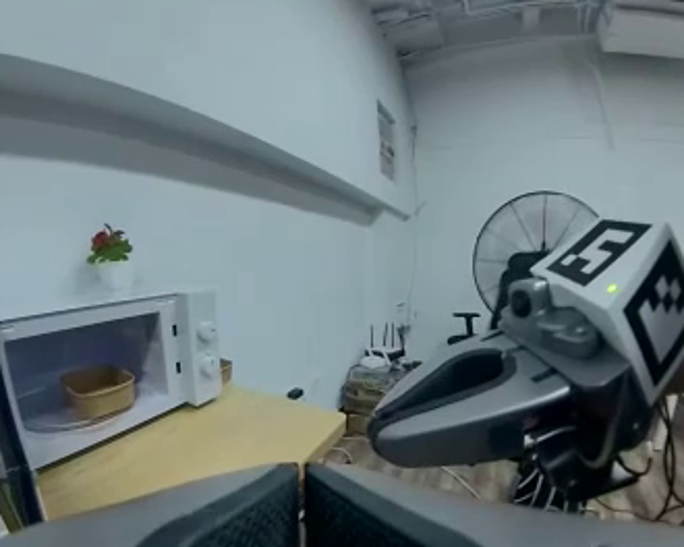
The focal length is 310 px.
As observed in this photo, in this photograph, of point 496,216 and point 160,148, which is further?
point 496,216

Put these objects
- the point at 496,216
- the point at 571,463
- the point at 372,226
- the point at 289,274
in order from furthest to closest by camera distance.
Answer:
the point at 372,226 → the point at 496,216 → the point at 289,274 → the point at 571,463

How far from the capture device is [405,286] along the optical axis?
2.900 metres

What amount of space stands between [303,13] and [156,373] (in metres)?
1.764

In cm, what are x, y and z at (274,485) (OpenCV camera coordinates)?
(-1.9, 6.4, 8.0)

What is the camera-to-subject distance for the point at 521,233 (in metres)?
1.709

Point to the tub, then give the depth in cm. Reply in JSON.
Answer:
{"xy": [100, 392], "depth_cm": 41.7}

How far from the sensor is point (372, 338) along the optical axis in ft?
8.012

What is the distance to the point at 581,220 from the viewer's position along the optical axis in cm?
149.3

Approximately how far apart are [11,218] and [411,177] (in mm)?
2931

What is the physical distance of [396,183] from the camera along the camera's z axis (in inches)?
100.61

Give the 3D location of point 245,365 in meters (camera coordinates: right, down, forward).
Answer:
(-0.391, 0.378, 1.201)

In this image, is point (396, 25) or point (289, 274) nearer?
point (289, 274)

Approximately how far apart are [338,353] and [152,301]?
5.048 feet

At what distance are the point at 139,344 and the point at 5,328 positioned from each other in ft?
1.008

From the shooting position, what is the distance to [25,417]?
362 millimetres

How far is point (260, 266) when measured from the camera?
1292 mm

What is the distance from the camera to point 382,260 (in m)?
2.546
